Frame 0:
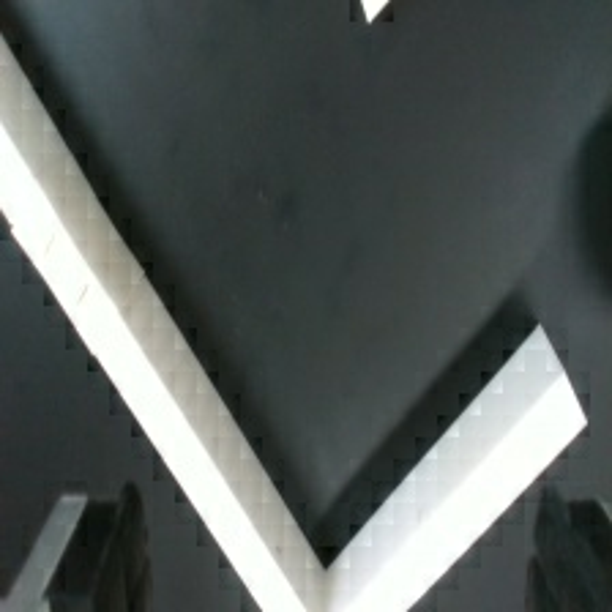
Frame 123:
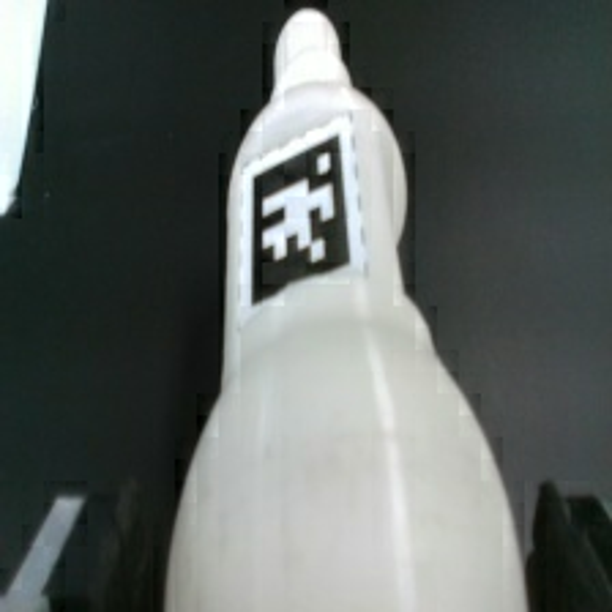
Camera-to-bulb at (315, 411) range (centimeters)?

6.5 cm

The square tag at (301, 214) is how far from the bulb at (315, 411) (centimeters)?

3.0 cm

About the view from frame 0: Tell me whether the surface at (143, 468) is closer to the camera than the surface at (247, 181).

no

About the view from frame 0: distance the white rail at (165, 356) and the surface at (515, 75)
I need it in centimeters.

19.1 cm

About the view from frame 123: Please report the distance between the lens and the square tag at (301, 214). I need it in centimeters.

8.8 cm

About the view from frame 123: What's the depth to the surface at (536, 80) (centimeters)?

15.8 cm

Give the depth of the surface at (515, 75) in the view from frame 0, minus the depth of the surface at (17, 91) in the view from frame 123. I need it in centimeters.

5.8 cm

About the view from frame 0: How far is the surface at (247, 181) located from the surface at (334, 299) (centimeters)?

5.9 cm

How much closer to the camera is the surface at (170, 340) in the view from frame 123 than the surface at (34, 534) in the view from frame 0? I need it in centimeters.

16.8 cm

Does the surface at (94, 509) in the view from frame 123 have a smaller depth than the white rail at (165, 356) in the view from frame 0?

yes

